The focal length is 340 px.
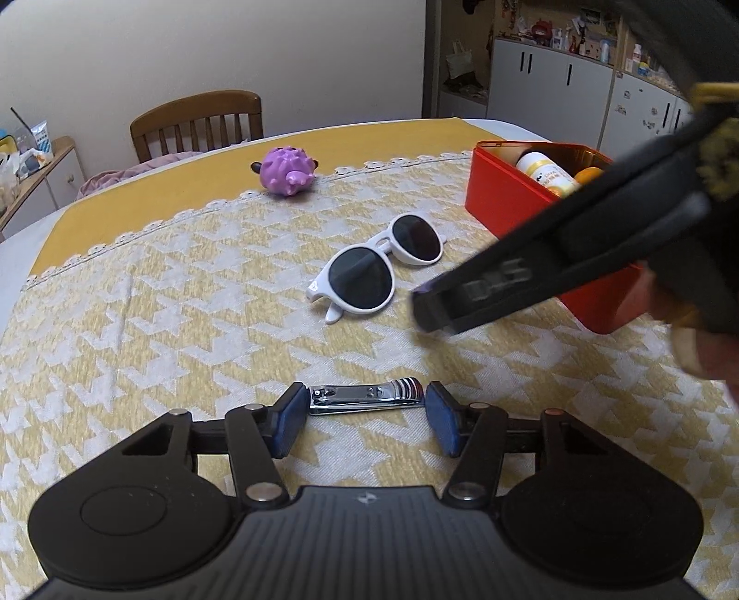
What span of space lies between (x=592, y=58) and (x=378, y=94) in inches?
62.04

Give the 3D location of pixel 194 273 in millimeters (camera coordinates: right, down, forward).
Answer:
(-131, -27, 240)

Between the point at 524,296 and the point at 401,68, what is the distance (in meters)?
1.358

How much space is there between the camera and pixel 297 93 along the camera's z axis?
0.995m

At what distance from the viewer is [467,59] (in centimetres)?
236.8

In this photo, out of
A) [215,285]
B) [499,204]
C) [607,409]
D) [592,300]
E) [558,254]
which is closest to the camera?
[558,254]

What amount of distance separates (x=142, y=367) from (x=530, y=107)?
256.8 centimetres

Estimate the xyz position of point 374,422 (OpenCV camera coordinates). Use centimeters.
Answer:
(0.4, 5.5, 16.0)

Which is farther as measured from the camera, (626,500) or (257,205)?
(257,205)

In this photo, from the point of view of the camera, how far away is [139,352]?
7.32 inches

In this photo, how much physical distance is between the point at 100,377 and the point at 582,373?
298 mm

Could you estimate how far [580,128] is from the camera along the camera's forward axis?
162.2 cm

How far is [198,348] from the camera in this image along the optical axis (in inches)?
7.47

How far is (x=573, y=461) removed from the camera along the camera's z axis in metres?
0.062

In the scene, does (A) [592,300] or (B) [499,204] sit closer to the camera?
(A) [592,300]

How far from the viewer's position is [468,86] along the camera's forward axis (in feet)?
8.064

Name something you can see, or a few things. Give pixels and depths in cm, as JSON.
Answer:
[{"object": "silver nail clipper", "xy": [366, 399], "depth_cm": 16.0}]

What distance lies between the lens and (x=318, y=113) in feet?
3.535
